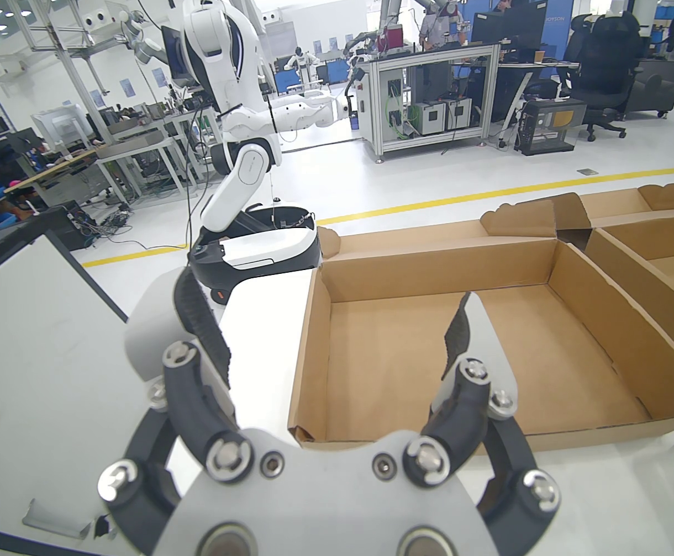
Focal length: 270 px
Operator: Report the depth value at the metal-framed equipment bench near (x=425, y=55). Say it as you would aloud.
Robot: two hundred thirty-five centimetres
Operator: Tell me the distance between the camera and point (x=73, y=32). Say it as you would aloud.
Robot: two hundred fifty-eight centimetres
Operator: Which is nearest the camera out of point (x=101, y=379) and point (x=356, y=24)?
Robot: point (x=101, y=379)
Operator: Which has the larger distance to the camera, point (x=300, y=146) or point (x=379, y=27)?
Robot: point (x=300, y=146)
Operator: Guess how far point (x=248, y=192) is from the lens. Say it as you would aloud.
Robot: one hundred twenty-eight centimetres
